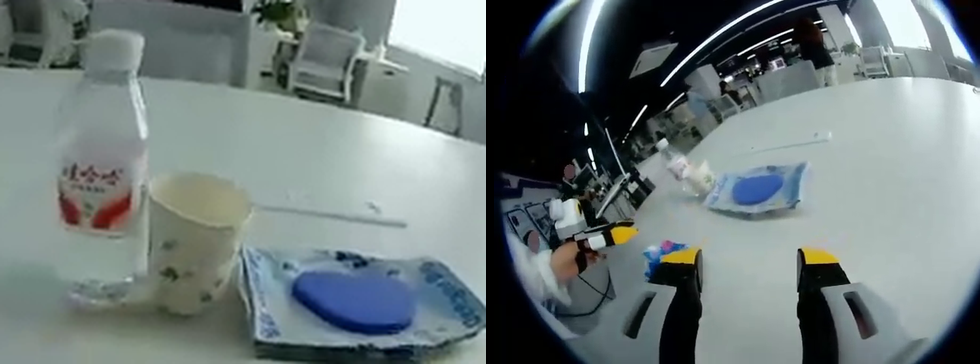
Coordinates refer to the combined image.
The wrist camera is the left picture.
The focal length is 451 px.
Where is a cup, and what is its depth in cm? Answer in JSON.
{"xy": [195, 241], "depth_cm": 26.7}
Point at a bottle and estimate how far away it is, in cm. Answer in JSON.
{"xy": [103, 169], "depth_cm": 24.6}
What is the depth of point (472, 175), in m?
0.760
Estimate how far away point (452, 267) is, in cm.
42.7
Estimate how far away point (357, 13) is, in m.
4.379
